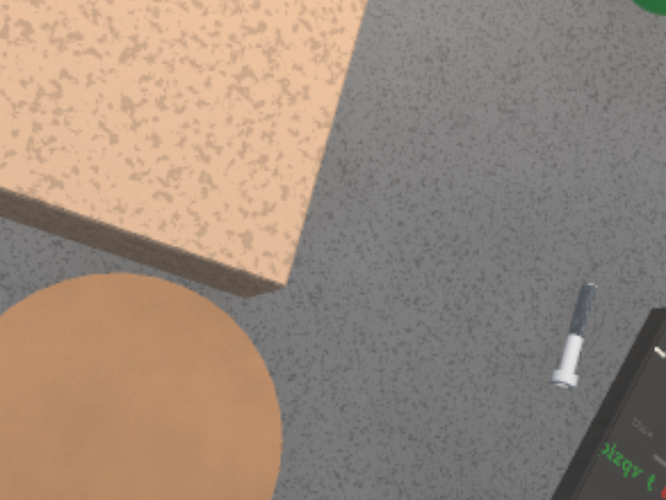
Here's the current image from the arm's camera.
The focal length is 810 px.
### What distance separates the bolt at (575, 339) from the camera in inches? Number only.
11.9

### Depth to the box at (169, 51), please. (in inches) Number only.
8.8

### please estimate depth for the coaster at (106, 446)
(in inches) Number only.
9.5

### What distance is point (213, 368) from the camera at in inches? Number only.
10.1

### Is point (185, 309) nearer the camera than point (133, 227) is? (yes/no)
no

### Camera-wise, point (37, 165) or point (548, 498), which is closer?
point (37, 165)

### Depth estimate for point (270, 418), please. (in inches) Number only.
10.3

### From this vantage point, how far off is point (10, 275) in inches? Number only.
9.5

